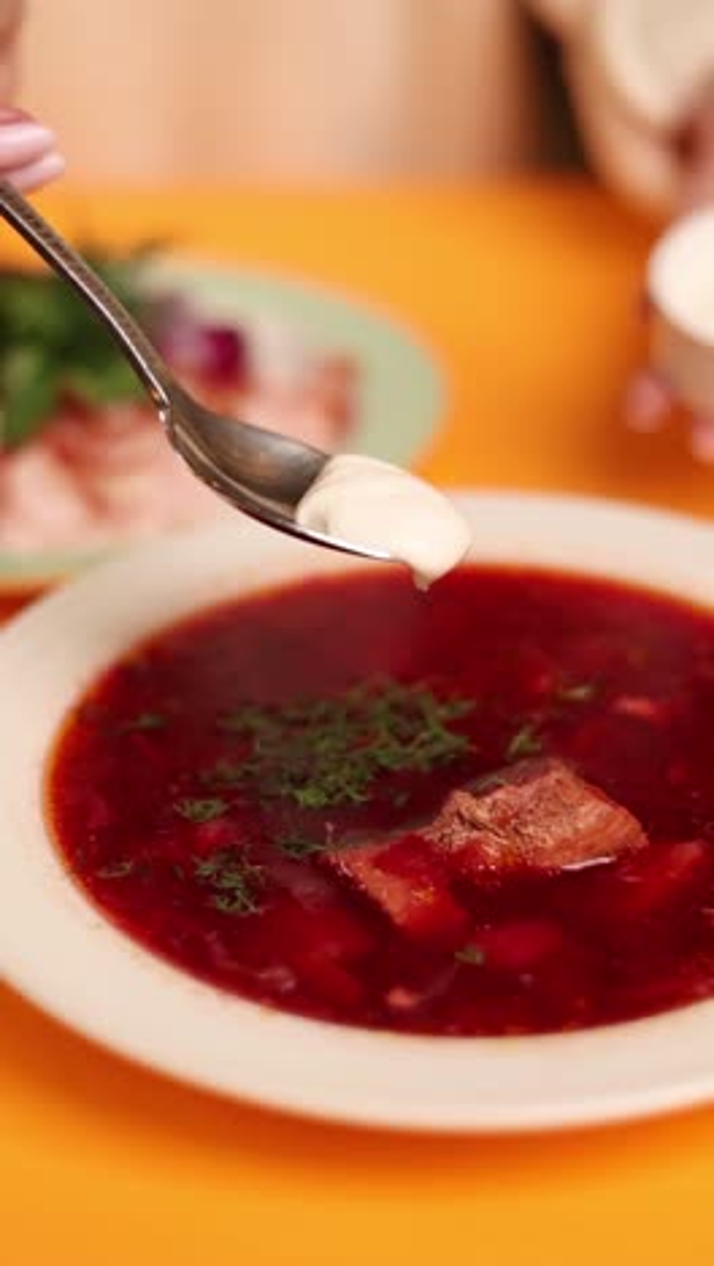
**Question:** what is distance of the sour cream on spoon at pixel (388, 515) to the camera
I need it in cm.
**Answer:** 72.4 centimeters

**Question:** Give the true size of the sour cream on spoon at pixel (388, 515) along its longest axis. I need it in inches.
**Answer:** 1.5 inches

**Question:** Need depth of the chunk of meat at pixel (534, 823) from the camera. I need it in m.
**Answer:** 0.693 meters

